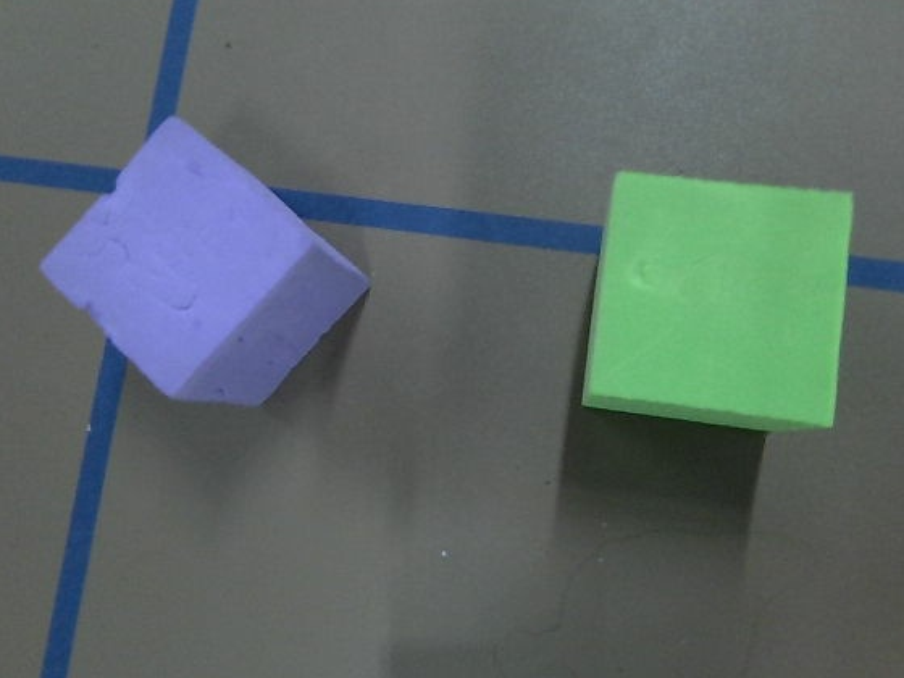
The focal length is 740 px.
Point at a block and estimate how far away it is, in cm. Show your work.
Position in the image: (207, 281)
Endpoints: (110, 195), (296, 363)
Size in the image = √((296 − 110)² + (363 − 195)²) = 251 px
Actual size ≈ 7.6 cm
Distance = focal length × actual size / size in the image = 740 × 7.6 / 251 = 22.4 cm
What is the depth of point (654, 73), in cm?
25.7
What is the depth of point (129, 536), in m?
0.266
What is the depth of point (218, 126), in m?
0.275
